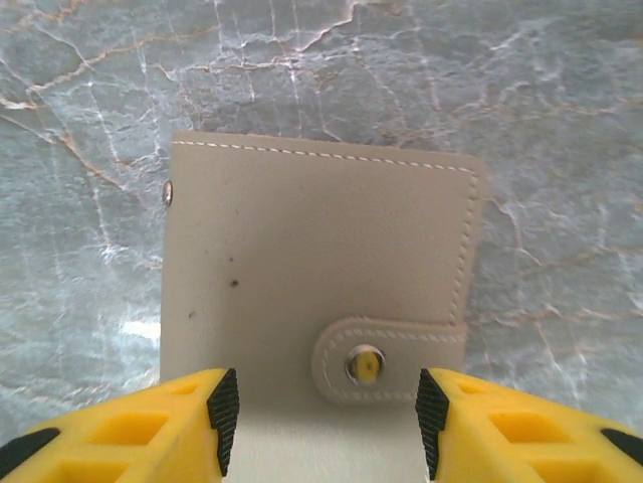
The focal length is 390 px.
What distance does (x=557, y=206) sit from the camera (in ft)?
0.364

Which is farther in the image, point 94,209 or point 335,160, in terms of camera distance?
point 94,209

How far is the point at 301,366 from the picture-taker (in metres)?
0.100

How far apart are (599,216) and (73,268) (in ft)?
0.514

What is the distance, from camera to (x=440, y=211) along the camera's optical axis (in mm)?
97

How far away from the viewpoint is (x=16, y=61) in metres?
0.111

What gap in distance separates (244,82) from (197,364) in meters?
0.077

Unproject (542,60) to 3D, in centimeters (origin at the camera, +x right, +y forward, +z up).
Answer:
(5.8, 10.5, 4.8)

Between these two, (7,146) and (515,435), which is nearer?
(515,435)

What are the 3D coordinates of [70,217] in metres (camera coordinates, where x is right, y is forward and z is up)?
(-0.077, 0.117, 0.006)

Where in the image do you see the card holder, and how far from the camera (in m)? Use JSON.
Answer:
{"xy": [301, 252], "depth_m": 0.096}

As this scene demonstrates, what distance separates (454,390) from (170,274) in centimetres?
7.1

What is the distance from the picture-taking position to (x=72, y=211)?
0.117 meters

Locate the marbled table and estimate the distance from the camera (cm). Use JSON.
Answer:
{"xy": [563, 121], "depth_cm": 10.7}

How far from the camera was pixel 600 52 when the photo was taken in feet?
0.342

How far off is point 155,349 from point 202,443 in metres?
0.060

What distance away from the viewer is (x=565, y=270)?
114mm

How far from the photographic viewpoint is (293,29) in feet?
0.349
